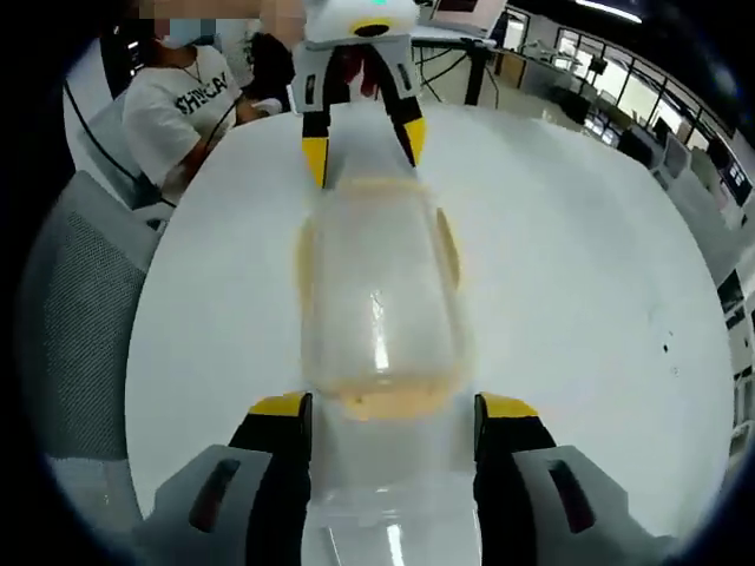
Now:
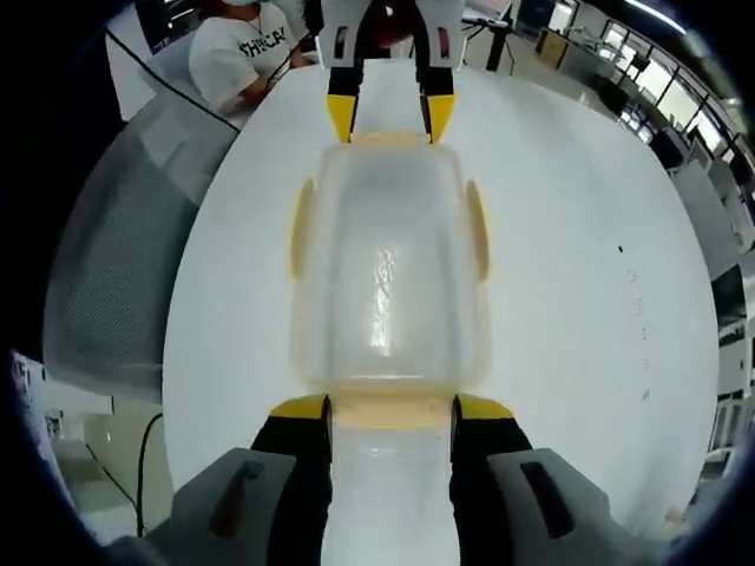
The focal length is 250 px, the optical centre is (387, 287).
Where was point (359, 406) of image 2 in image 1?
moved
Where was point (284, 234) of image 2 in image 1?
hidden
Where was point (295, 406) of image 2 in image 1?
on the gripper
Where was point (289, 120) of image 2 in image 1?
[215, 222]
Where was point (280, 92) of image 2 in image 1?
[212, 166]
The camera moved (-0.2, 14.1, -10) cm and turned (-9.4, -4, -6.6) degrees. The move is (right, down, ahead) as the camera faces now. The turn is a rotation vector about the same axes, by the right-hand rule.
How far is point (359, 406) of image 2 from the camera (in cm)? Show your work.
In image 1: it moved, so can't triangulate
Depth by eye ≈ 11.5 cm
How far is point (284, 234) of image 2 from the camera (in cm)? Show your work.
In image 1: hidden, so can't triangulate
Depth by eye ≈ 24.0 cm
